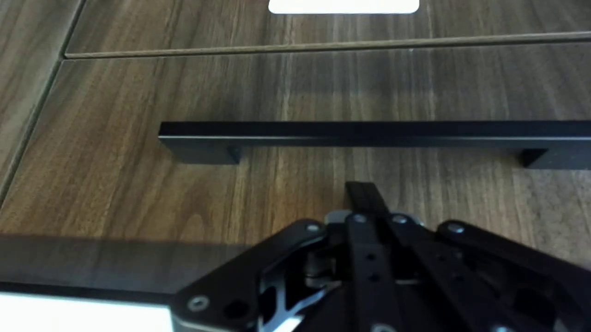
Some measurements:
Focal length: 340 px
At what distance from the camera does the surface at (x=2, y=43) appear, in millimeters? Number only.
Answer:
266
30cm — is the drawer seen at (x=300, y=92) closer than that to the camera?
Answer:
yes
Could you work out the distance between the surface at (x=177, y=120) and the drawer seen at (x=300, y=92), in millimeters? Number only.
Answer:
79
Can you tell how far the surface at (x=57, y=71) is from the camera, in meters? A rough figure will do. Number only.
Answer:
0.25
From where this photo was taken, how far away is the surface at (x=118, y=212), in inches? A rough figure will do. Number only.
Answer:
8
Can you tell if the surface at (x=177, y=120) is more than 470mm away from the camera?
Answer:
no
